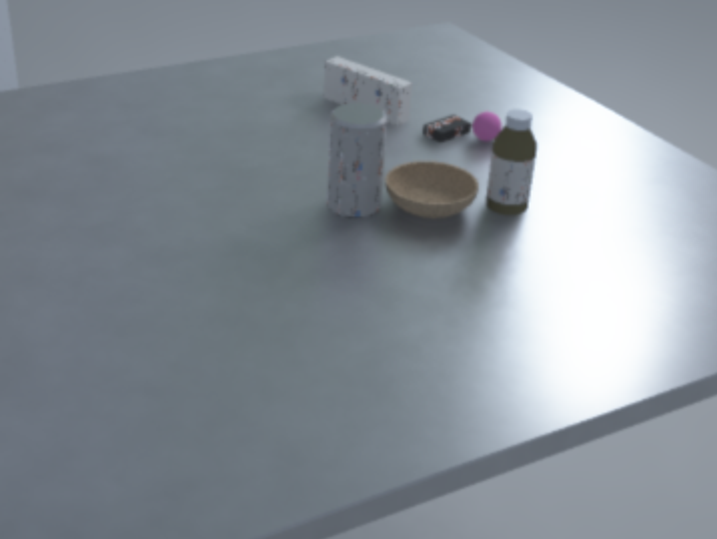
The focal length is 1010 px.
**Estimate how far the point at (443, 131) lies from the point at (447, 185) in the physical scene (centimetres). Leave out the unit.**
14

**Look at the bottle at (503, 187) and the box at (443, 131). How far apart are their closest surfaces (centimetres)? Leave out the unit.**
15

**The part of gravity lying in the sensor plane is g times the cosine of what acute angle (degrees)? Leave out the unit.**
33

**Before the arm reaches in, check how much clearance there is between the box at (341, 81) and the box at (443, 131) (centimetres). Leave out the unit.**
4

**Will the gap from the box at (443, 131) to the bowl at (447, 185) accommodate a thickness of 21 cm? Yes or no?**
No.

